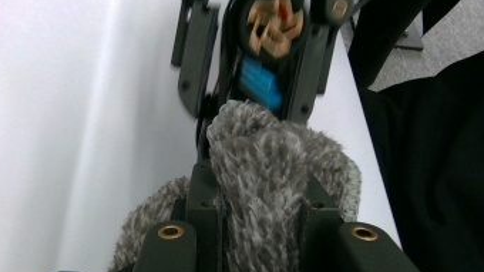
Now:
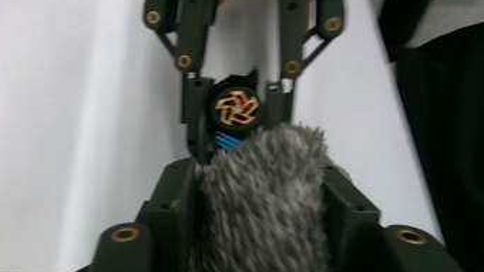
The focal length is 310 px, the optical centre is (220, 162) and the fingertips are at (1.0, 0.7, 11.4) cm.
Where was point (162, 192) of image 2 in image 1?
[199, 191]
